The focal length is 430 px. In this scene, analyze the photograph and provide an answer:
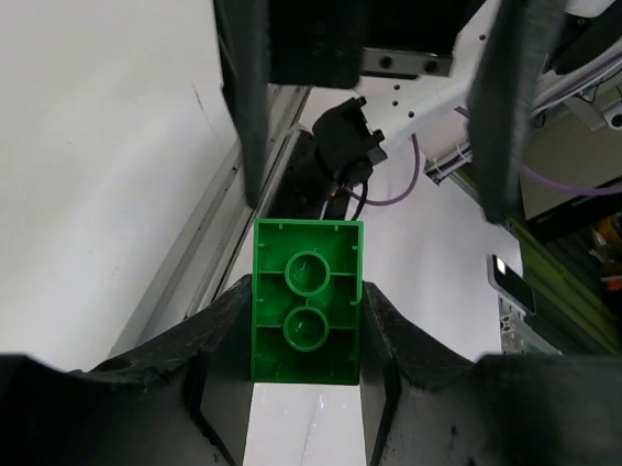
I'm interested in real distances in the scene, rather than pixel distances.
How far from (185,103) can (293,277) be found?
0.480 meters

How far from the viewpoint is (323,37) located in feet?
0.590

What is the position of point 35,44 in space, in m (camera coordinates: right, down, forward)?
(-0.286, -0.196, 0.456)

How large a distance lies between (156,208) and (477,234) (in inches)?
26.28

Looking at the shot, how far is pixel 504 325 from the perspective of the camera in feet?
2.597

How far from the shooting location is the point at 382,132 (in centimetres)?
48.3

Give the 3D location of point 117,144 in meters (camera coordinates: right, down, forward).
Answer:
(-0.205, -0.093, 0.462)

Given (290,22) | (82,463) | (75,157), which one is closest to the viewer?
(82,463)

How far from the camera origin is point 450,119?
2.625 ft

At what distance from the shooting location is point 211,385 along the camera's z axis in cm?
8.7

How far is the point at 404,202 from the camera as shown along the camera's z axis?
0.762 metres

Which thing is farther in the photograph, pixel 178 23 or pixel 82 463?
pixel 178 23

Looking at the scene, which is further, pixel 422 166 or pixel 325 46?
pixel 422 166

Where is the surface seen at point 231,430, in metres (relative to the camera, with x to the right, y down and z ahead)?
(-0.020, 0.048, 0.105)

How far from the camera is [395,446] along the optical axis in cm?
7.0

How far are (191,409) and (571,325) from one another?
155.11 inches

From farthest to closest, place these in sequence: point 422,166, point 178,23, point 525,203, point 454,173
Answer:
point 525,203, point 454,173, point 422,166, point 178,23

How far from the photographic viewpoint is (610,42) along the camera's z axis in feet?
1.339

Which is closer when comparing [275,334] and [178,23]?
[275,334]

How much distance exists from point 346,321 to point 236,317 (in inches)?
1.40

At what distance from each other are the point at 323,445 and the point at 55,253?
32.5 cm

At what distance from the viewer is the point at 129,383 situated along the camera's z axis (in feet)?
0.174

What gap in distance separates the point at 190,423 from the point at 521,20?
0.467ft
